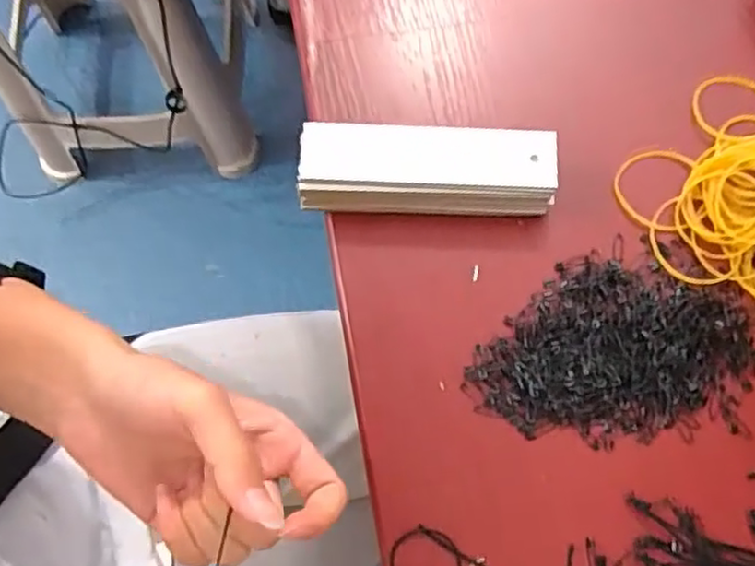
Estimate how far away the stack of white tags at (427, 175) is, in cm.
34.7
